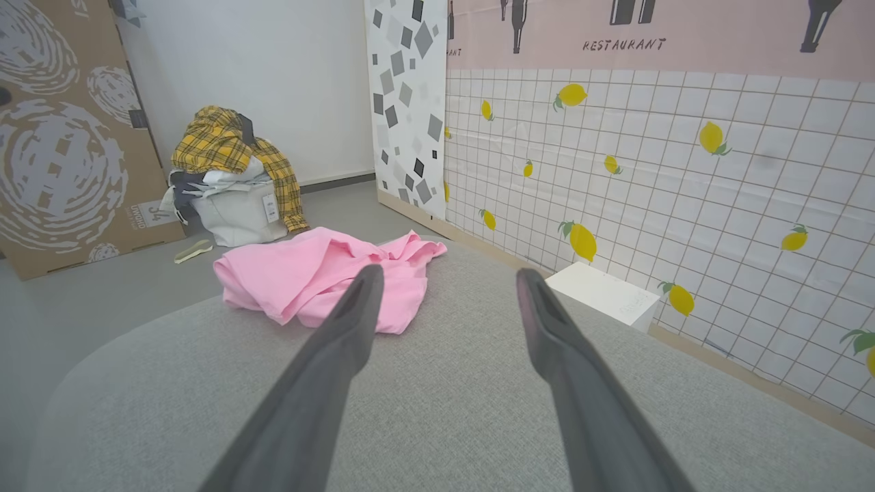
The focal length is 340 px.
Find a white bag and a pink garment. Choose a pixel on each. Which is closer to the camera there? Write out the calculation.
White bag: at (241, 219), depth ~ 130.2 cm
Pink garment: at (287, 279), depth ~ 33.5 cm
Depths: 33.5 < 130.2
Answer: pink garment
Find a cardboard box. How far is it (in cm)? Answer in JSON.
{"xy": [83, 185], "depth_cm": 116.9}
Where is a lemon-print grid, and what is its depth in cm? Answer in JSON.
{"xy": [691, 217], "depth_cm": 68.4}
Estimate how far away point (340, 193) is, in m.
1.918
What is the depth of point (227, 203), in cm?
125.2
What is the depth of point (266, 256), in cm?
35.0
